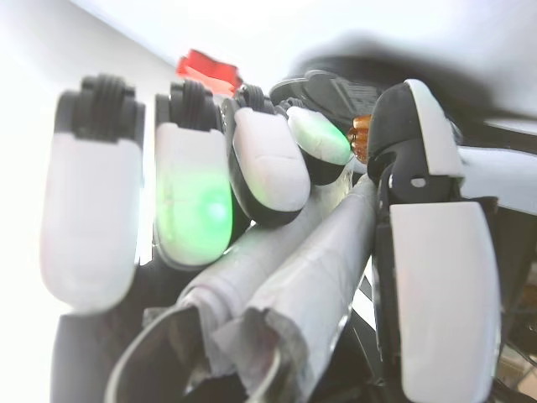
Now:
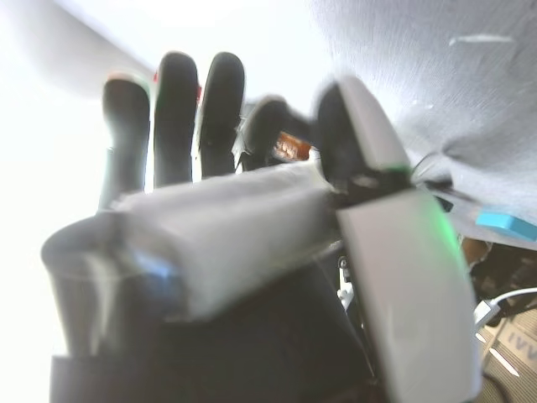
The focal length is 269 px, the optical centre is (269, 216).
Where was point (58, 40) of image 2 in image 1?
[65, 54]
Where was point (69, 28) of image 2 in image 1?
[74, 36]
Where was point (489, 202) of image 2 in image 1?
out of view
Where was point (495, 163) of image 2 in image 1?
out of view
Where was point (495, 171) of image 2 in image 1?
out of view
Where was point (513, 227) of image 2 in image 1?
out of view
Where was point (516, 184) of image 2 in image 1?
out of view
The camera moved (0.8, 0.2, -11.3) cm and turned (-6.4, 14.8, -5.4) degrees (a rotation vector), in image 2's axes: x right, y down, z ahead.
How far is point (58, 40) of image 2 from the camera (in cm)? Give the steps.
Match in image 1: (65, 54)
Lens distortion: too large to triangulate
Estimated depth ≈ 27.2 cm
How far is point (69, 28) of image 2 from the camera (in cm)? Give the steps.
Match in image 1: (74, 36)
Lens distortion: too large to triangulate
Estimated depth ≈ 26.8 cm
